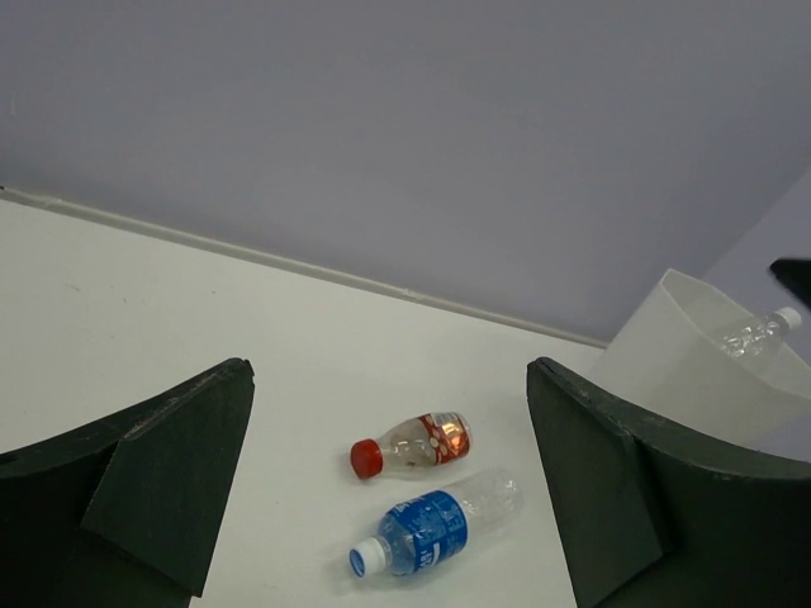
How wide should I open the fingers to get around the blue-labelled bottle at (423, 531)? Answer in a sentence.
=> Side to side, the width of the blue-labelled bottle at (423, 531) is about 0.06 meters.
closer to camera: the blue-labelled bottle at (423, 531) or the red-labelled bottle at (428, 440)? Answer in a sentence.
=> The nearer to the camera, of the blue-labelled bottle at (423, 531) and the red-labelled bottle at (428, 440), is the blue-labelled bottle.
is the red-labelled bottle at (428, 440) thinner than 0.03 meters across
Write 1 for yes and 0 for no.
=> 0
